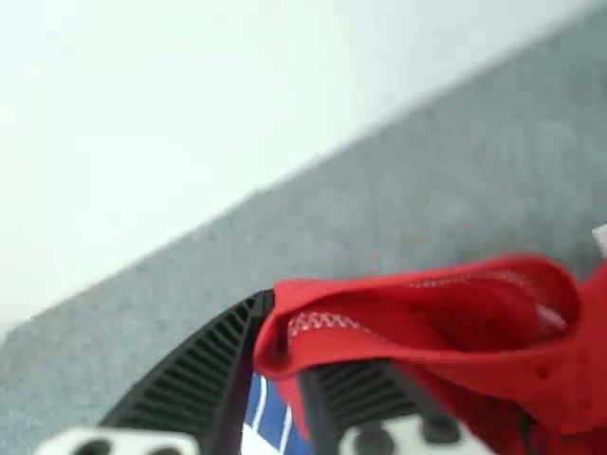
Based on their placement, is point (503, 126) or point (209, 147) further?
point (209, 147)

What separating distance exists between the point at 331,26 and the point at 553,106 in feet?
0.663

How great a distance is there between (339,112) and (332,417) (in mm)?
387

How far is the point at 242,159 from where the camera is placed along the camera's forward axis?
17.94 inches

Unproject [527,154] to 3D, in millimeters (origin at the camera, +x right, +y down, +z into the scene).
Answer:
(185, -60, 352)

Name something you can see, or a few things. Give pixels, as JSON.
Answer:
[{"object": "red shirt", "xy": [428, 313]}]

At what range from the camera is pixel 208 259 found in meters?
0.462

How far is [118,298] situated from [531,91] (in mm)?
478

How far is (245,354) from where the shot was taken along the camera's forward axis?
10.8 centimetres

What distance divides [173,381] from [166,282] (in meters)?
0.401

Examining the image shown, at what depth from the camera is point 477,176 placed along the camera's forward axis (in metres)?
0.363

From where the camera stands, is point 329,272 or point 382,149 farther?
point 382,149

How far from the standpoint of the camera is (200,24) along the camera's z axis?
35.6 centimetres

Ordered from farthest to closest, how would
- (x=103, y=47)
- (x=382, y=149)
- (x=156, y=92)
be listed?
(x=382, y=149) > (x=156, y=92) > (x=103, y=47)

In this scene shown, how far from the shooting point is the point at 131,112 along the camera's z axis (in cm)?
39.9

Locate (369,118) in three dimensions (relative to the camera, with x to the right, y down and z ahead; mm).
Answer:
(70, -115, 447)

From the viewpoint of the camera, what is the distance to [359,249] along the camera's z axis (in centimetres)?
37.8

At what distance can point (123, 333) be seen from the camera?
1.508 feet
